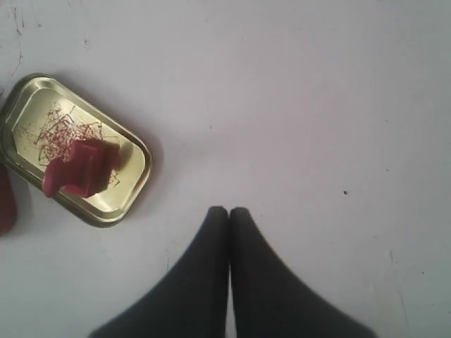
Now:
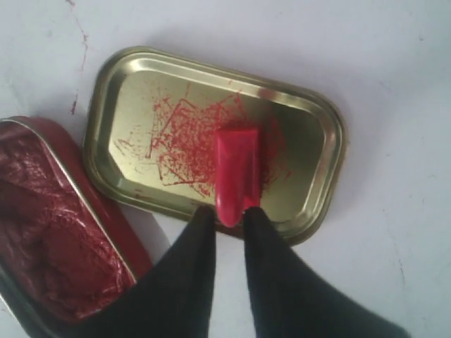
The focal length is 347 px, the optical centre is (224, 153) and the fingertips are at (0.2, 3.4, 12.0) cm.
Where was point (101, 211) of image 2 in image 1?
out of view
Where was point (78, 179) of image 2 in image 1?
out of view
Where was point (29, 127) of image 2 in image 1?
out of view
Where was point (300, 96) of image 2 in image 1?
[135, 137]
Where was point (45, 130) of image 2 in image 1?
out of view
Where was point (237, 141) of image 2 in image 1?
[81, 151]
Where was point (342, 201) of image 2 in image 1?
[145, 209]
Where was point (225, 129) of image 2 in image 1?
[83, 142]
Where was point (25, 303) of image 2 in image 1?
out of view
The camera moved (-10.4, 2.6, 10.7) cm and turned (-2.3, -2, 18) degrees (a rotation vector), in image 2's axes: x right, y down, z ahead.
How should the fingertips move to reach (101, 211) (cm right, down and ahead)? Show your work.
Same point in image 1: out of view, so can't triangulate
Estimated depth ≈ 19.6 cm
Right of the camera = (x - centre x) * depth / focal length = (101 - 224) * 19.6 / 347 = -6.9 cm
Down from the camera = (y - centre y) * depth / focal length = (211 - 153) * 19.6 / 347 = 3.3 cm
From the fingertips = (right, down, depth) - fingertips = (-6.9, 3.3, 19.6) - (0.2, 3.4, 12.0) = (-7.1, -0.1, 7.6) cm
If I closed now, would that point be between the fingertips? no
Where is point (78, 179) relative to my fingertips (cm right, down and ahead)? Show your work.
Same point in image 1: out of view, so can't triangulate
Estimated depth ≈ 19.3 cm
Right of the camera = (x - centre x) * depth / focal length = (78 - 224) * 19.3 / 347 = -8.1 cm
Down from the camera = (y - centre y) * depth / focal length = (179 - 153) * 19.3 / 347 = 1.4 cm
From the fingertips = (right, down, depth) - fingertips = (-8.1, 1.4, 19.3) - (0.2, 3.4, 12.0) = (-8.3, -2.0, 7.3) cm
If I closed now, would that point be between the fingertips? no
